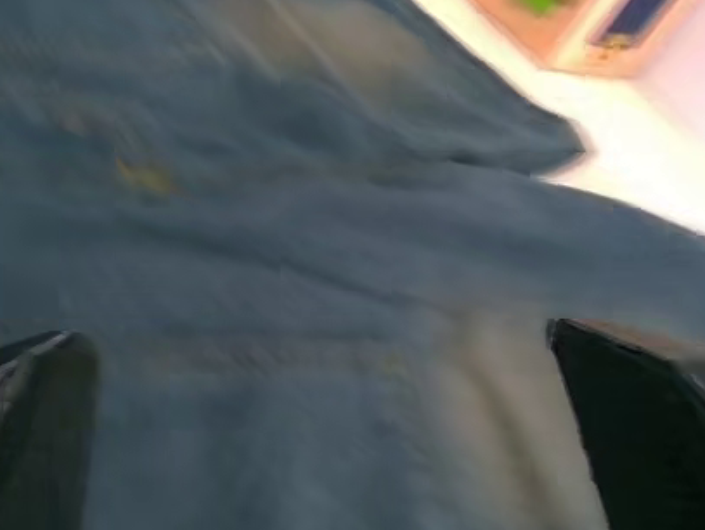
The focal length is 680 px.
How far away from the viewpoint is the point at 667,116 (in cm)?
60.4

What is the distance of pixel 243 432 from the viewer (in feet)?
0.572

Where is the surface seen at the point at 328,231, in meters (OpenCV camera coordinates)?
(-0.009, -0.012, 0.244)

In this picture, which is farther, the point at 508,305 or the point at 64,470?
the point at 508,305

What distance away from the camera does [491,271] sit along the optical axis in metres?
0.284

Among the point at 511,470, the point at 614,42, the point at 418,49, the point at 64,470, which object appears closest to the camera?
the point at 64,470

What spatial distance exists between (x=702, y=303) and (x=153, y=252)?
0.923ft

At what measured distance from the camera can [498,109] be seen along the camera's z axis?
1.349 ft

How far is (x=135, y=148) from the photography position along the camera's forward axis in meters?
0.227

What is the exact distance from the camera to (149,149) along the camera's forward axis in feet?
0.755

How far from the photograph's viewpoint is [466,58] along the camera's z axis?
1.493ft

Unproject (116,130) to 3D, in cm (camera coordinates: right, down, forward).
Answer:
(-8.2, -4.7, 22.9)

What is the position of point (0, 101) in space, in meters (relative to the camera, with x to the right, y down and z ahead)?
(-0.113, -0.053, 0.208)

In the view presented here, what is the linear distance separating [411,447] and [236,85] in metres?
0.172

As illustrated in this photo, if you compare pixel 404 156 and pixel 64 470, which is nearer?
pixel 64 470

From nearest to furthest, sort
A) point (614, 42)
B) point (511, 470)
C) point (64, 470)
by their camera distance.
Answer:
point (64, 470), point (511, 470), point (614, 42)

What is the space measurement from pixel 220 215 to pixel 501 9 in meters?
0.422

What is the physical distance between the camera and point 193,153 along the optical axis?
24.0cm

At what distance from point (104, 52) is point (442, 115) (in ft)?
0.595

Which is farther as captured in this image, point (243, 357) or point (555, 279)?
point (555, 279)

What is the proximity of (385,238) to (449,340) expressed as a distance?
4.6 cm

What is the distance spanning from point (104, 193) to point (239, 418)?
0.083m

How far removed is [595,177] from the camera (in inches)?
17.57
